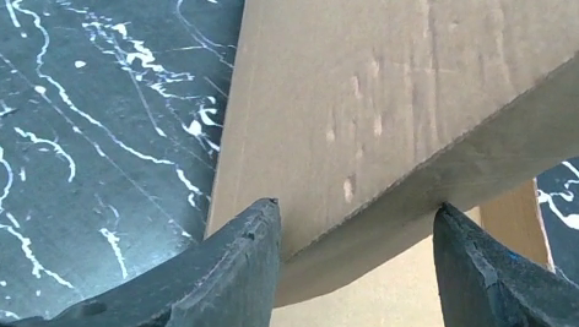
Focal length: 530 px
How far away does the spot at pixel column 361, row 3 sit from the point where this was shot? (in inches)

6.6 in

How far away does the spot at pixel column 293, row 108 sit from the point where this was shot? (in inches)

7.5 in

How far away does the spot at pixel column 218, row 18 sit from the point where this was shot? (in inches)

14.5 in

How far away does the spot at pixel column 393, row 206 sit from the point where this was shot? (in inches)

5.3 in

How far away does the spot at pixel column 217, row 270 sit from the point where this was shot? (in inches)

3.8 in

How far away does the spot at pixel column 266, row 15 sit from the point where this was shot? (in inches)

10.2 in

